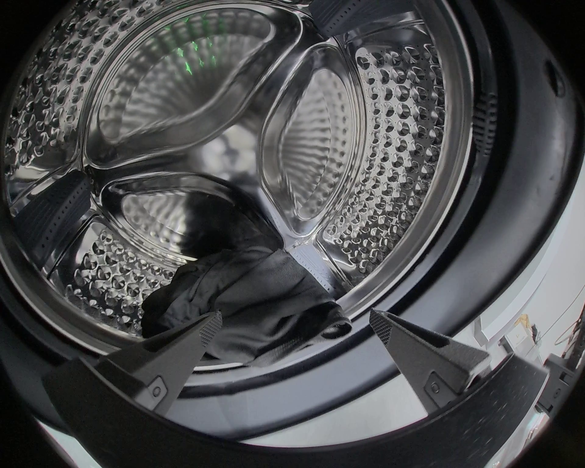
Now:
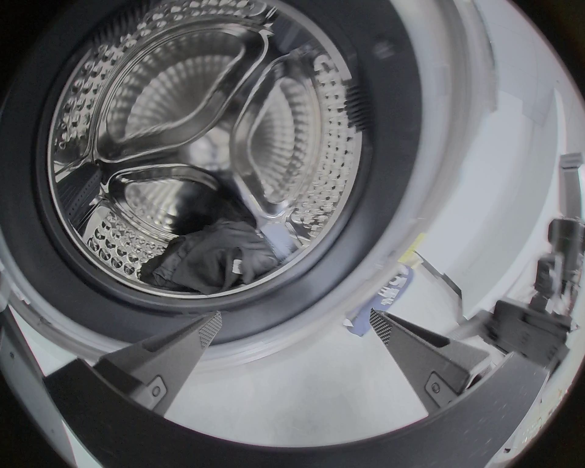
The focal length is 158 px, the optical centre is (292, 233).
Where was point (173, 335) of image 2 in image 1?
on the gripper
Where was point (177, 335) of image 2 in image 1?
on the gripper
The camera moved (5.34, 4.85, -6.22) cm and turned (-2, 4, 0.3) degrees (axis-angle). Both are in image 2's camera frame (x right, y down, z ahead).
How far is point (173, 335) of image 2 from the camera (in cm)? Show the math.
In image 1: it moves with the camera, so can't triangulate
Estimated depth ≈ 5.5 cm
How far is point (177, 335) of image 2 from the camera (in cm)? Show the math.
In image 1: it moves with the camera, so can't triangulate
Estimated depth ≈ 5.7 cm
